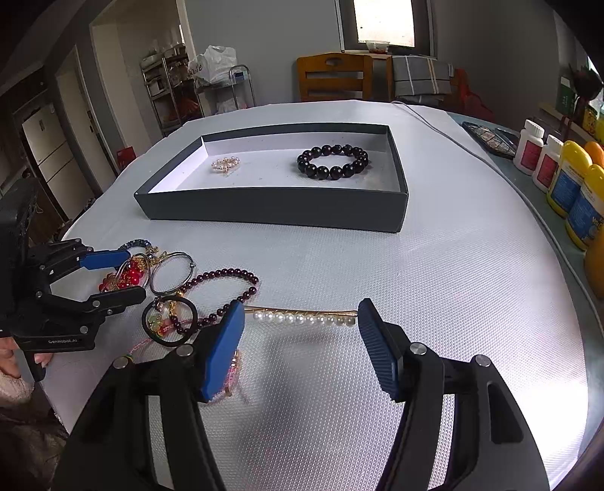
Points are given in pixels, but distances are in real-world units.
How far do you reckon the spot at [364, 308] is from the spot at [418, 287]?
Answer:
0.068 meters.
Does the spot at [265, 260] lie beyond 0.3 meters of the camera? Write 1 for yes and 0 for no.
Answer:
0
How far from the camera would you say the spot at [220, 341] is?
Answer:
0.079 meters.
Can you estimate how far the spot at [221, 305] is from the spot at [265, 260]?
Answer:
0.051 meters.
